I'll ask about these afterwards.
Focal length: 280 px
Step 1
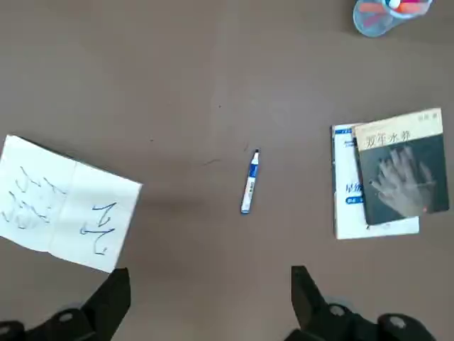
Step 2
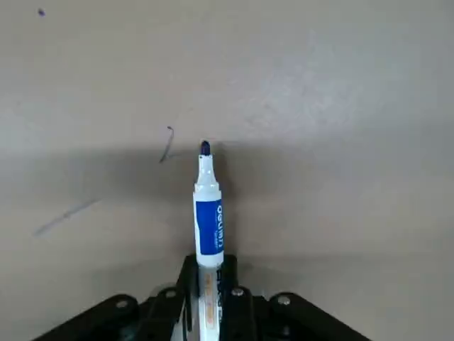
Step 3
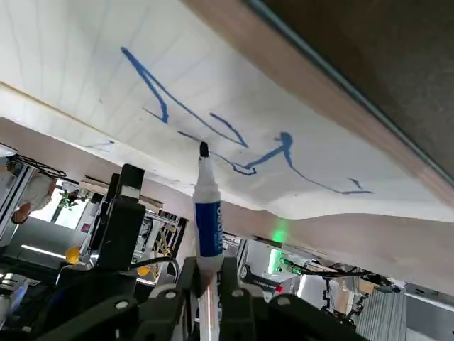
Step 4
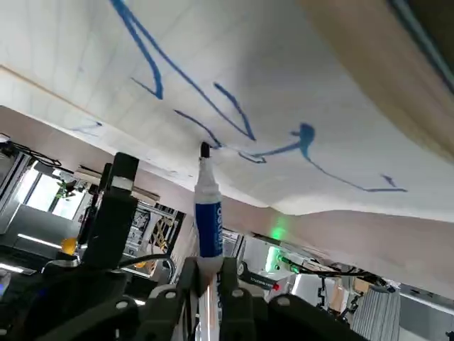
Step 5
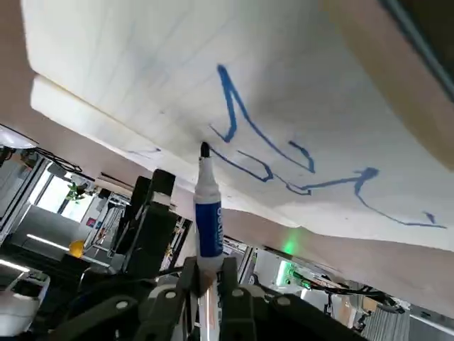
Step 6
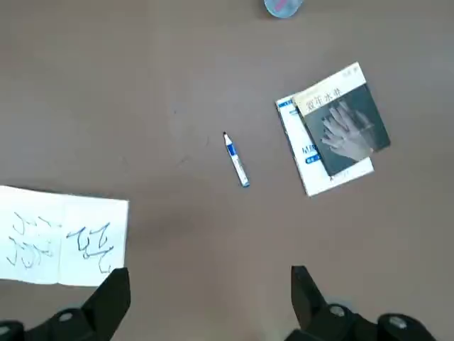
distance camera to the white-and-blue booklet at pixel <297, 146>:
25.2 inches
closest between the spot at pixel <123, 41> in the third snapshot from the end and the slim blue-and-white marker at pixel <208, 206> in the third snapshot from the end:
The spot at pixel <123, 41> in the third snapshot from the end
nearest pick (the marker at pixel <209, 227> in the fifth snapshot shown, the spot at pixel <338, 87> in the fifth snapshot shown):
The spot at pixel <338, 87> in the fifth snapshot shown
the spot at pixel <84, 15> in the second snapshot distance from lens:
5.7 inches
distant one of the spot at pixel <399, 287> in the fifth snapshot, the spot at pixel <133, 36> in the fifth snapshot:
The spot at pixel <399, 287> in the fifth snapshot
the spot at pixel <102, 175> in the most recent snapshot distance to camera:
24.6 inches
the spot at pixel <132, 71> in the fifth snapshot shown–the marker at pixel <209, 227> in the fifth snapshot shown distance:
3.1 inches
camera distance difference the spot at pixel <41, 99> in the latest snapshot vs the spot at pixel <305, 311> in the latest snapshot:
19.1 inches
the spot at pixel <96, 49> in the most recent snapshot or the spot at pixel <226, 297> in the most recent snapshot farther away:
The spot at pixel <226, 297> in the most recent snapshot
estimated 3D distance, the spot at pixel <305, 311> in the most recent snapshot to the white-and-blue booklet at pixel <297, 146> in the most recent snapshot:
22.0 inches
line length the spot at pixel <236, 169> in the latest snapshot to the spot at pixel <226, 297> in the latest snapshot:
12.6 inches
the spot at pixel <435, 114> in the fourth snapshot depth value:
2.5 inches
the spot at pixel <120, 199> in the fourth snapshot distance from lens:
8.6 inches
